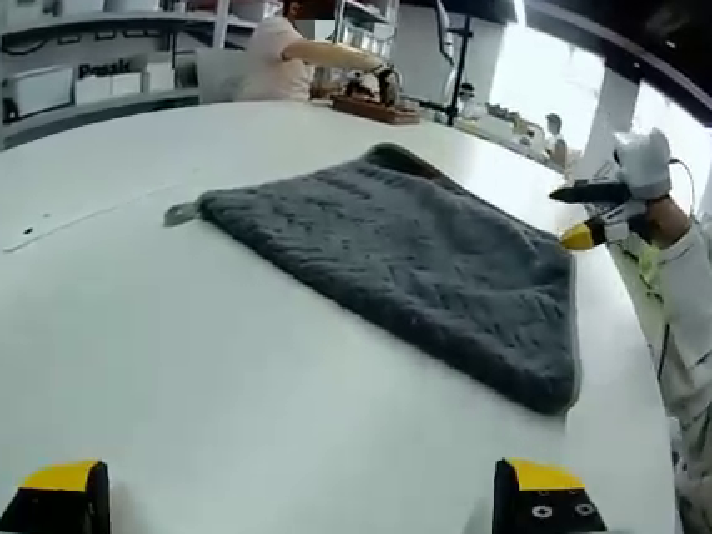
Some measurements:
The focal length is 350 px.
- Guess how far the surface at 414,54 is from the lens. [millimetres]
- Its depth is about 4736 millimetres.
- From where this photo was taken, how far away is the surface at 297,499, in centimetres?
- Approximately 11.7 centimetres.
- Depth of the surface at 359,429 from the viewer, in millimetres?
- The depth is 154 millimetres.
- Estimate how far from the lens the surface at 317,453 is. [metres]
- About 0.138 metres.
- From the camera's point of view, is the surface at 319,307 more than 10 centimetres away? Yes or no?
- yes
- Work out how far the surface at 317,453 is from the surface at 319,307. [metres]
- Best guess: 0.103 metres.
